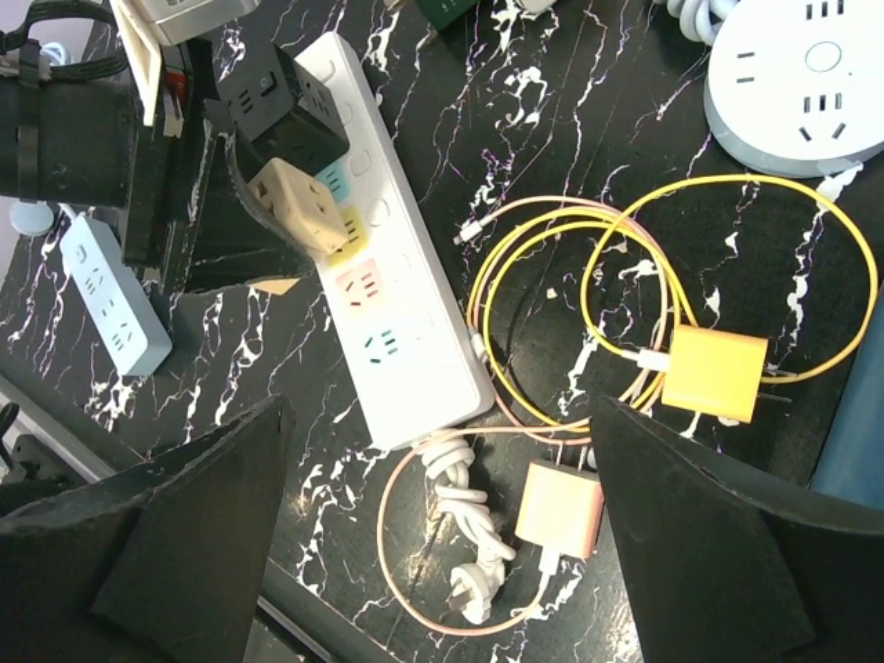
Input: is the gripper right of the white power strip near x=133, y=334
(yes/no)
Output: Yes
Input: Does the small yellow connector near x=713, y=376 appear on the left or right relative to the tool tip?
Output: right
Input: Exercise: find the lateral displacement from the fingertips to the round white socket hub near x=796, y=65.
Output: Something like 0.172 meters to the right.
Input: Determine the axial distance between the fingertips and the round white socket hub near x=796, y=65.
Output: Something like 0.186 meters.
